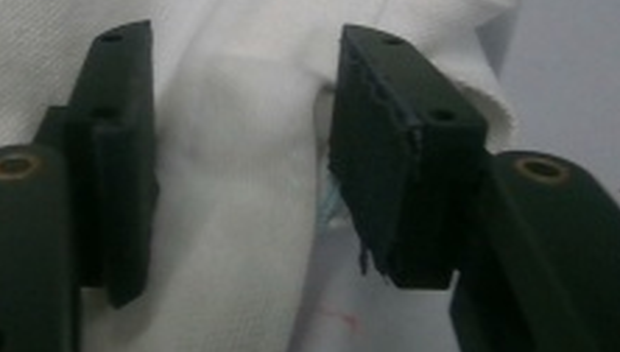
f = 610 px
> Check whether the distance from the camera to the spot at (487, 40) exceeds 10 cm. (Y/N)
Y
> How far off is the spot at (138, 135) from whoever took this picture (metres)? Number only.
0.08
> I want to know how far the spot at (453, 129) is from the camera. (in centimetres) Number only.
8
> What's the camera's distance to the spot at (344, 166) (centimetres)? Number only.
10
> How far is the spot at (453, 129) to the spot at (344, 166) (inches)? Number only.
1
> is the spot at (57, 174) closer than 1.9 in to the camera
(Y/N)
N
